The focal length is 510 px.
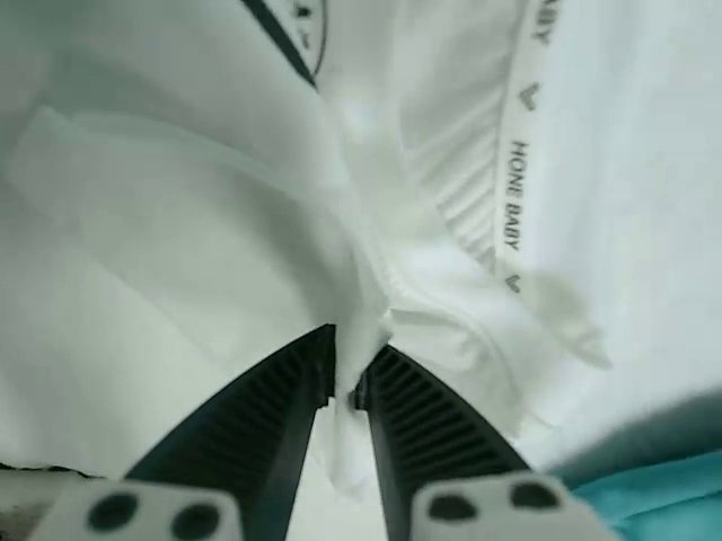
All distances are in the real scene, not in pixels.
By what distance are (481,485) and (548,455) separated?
0.365 feet

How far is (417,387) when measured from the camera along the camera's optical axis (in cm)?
11.1

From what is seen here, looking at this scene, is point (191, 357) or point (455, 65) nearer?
point (455, 65)

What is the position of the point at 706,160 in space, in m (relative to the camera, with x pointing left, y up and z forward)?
(-0.073, 0.024, 0.111)

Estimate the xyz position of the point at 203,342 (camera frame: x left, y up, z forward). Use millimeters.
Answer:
(55, -23, 165)

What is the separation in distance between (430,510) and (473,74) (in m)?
0.082

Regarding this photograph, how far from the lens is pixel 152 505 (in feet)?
0.236

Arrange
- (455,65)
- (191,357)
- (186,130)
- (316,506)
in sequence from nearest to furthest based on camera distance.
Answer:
1. (455,65)
2. (186,130)
3. (191,357)
4. (316,506)

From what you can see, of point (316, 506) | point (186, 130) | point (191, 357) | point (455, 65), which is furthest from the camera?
point (316, 506)

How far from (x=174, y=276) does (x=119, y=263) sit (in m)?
0.017

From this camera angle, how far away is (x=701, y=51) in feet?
0.324

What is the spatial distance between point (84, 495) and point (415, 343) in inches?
3.60

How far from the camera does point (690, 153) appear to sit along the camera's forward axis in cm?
11.1

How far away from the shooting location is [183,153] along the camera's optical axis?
13.0cm

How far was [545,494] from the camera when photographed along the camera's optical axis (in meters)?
0.076

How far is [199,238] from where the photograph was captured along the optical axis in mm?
143

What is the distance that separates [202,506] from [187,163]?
88 millimetres

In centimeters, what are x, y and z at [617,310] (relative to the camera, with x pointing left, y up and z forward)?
(-6.6, -1.1, 13.7)

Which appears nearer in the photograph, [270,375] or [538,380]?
[270,375]

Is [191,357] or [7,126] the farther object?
[191,357]

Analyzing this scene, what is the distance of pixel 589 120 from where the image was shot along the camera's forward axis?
0.355 feet

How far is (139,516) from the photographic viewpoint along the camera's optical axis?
7.0cm

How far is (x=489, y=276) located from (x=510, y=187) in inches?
0.96
